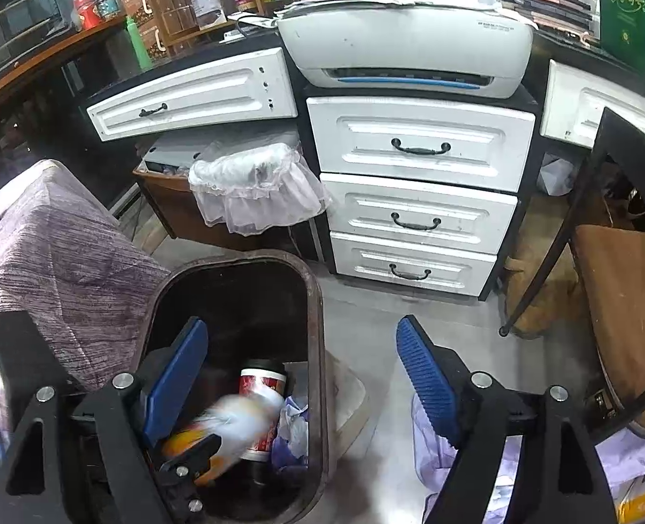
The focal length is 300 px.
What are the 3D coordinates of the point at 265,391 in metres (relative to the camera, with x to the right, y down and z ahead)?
(-0.082, 0.195, 0.413)

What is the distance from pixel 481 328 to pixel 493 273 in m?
0.183

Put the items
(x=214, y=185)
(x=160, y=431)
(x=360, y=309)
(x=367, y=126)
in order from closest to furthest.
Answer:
1. (x=160, y=431)
2. (x=367, y=126)
3. (x=214, y=185)
4. (x=360, y=309)

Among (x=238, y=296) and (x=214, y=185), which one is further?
(x=214, y=185)

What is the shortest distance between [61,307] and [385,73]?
54.0 cm

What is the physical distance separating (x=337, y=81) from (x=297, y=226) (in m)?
0.453

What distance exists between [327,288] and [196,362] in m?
0.850

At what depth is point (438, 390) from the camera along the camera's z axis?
0.265 ft

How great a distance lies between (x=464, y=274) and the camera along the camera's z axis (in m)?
0.708

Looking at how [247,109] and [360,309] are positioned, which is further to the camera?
[360,309]

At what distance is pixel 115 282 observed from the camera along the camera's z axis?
0.329 m

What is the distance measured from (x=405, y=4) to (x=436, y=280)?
65.5 cm

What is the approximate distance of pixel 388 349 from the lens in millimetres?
782

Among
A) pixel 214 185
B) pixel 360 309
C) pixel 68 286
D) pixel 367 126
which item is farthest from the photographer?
pixel 360 309

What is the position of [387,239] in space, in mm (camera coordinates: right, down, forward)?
(155, -53, 703)

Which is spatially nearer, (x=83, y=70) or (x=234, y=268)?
(x=234, y=268)

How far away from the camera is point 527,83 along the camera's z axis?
14.94 inches

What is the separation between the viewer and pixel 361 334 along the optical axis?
825mm

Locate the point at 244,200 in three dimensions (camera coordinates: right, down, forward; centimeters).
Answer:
(-18.7, -14.8, 69.2)

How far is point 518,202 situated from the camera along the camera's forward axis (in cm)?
50.2

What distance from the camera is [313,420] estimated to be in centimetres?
21.9

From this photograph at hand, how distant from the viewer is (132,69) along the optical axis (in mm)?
931

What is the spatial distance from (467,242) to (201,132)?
33.11 inches
